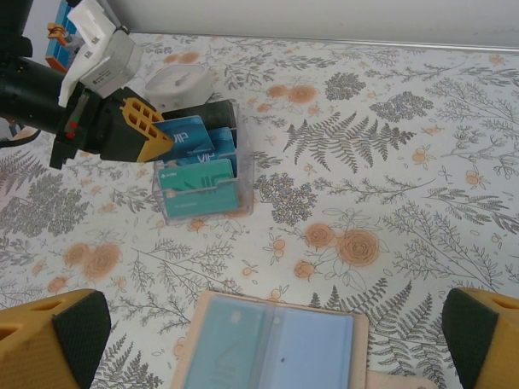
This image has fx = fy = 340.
Prompt: Which way should the end effector shift to line up with the box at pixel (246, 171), left or right?
Response: left

Prompt: Which way should the end effector shift to line up with the holder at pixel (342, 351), left or right?
Response: right

Prompt: Which way should the end effector shift to line up with the teal card, left or right?
Response: left

